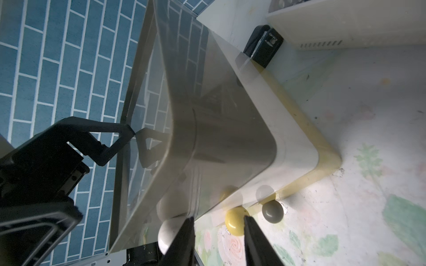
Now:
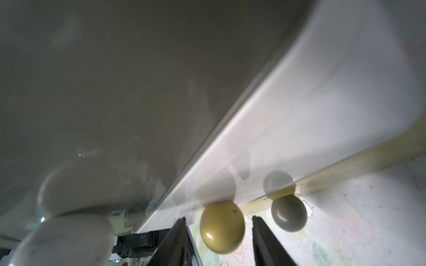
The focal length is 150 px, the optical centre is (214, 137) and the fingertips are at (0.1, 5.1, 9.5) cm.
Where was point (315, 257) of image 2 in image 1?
[291, 239]
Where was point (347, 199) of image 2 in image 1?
[305, 199]
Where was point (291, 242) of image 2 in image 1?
[276, 233]
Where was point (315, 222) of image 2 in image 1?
[289, 216]
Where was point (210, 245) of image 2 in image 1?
[231, 231]
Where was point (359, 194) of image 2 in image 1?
[311, 196]
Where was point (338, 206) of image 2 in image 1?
[301, 204]
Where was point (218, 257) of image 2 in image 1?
[220, 259]
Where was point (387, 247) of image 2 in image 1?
[326, 224]
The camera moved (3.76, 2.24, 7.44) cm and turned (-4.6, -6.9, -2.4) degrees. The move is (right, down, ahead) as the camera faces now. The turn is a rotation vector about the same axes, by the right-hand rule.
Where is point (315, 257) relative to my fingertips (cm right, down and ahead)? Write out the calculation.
Match in image 1: (291, 239)
Lens distortion: small
Corrected for the turn = (291, 239) rotated by (4.6, 6.9, 2.4) degrees = (306, 232)
Parallax in y = 232 - 257 = -25 px
Pixels from centre = 232 - 137 = 95 px
Depth = (focal length × move down - pixels from centre × move ahead) / parallax = (150 × 2.24 - 95 × 7.44) / (-25) = (336 - 706.8) / (-25) = -370.8 / (-25) = 14.8 cm
Right of the camera ≈ 10.0 cm
Down from the camera ≈ 11.1 cm
From the fingertips = (right, down, depth) - fingertips = (10.0, 11.1, 14.8) - (0.1, 5.1, 9.5) = (9.9, 6.0, 5.3) cm
Between the fingers? no
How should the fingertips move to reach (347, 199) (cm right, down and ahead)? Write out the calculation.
Match in image 1: (305, 199)
Lens distortion: small
Corrected for the turn = (305, 199) rotated by (4.6, 6.9, 2.4) degrees = (326, 194)
Parallax in x = 326 - 347 = -21 px
Pixels from centre = 326 - 214 = 112 px
Depth = (focal length × move right - pixels from centre × move ahead) / parallax = (150 × 3.76 - 112 × 7.44) / (-21) = (564 - 833.28) / (-21) = -269.28 / (-21) = 12.8 cm
Right of the camera ≈ 11.4 cm
Down from the camera ≈ 4.9 cm
From the fingertips = (right, down, depth) - fingertips = (11.4, 4.9, 12.8) - (0.1, 5.1, 9.5) = (11.3, -0.2, 3.3) cm
Between the fingers? no
